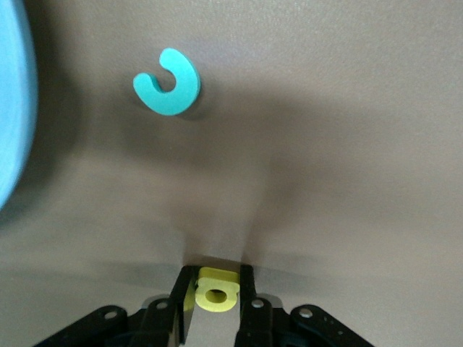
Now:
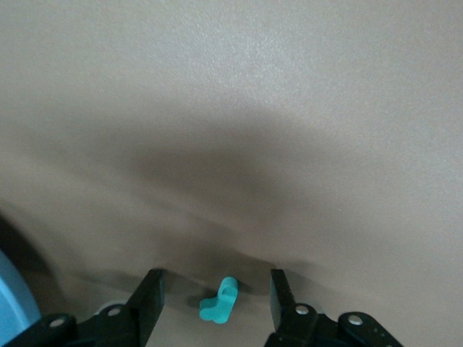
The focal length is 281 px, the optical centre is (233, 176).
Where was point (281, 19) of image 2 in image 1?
out of view
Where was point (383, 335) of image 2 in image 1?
on the gripper
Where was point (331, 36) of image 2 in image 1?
out of view
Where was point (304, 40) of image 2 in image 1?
out of view
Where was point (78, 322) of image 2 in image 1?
on the gripper
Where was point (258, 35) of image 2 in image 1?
out of view
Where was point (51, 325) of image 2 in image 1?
on the gripper
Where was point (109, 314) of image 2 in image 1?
on the gripper
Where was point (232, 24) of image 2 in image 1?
out of view
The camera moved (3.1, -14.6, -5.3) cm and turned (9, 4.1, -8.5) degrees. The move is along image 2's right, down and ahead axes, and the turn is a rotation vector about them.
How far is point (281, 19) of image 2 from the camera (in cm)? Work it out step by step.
Match in image 1: out of view, so can't triangulate
Depth by eye ≈ 12.2 cm
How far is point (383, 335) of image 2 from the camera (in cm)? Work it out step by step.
Match in image 1: it moves with the camera, so can't triangulate
Depth by eye ≈ 9.6 cm
